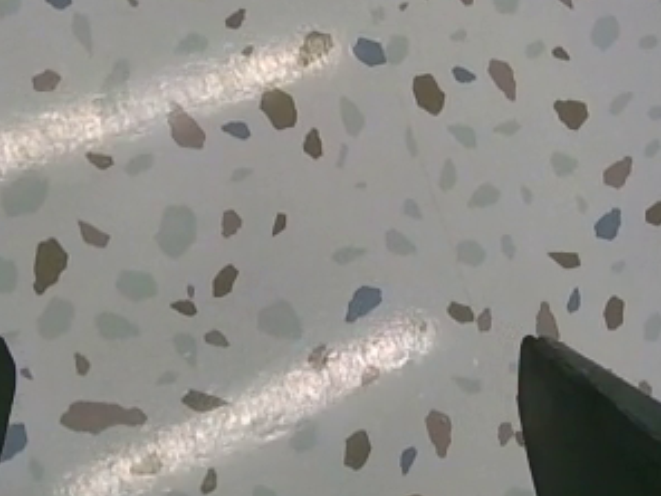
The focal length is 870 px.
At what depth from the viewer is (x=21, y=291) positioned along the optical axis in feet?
1.04

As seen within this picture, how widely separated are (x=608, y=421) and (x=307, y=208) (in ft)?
0.86

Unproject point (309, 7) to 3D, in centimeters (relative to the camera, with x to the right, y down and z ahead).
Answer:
(-0.9, -10.1, 36.3)

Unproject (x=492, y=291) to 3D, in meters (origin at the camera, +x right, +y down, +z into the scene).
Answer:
(0.072, 0.019, 0.395)

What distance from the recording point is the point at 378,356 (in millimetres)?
372

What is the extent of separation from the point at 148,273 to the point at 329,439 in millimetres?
101

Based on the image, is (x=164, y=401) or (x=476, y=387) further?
(x=476, y=387)

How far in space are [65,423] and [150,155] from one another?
0.345 ft

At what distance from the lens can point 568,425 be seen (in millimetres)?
122

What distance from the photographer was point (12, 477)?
313mm

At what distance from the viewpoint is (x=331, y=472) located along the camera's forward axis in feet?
1.19

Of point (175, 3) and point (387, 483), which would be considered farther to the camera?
point (387, 483)

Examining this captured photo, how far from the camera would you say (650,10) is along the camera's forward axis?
436mm

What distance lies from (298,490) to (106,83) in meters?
0.18

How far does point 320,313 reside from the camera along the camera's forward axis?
1.188ft

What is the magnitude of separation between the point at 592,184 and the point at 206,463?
8.73 inches

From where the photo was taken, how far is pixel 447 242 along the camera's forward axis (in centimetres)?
38.7

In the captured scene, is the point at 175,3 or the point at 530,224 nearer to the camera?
the point at 175,3

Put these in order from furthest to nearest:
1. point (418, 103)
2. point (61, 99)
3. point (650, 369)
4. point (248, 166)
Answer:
1. point (650, 369)
2. point (418, 103)
3. point (248, 166)
4. point (61, 99)

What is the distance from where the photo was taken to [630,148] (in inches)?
16.88

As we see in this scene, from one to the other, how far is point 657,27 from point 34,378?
33.8 centimetres

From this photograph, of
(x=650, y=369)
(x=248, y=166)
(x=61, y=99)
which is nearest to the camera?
(x=61, y=99)

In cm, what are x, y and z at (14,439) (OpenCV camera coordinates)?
(-11.4, 6.9, 31.4)
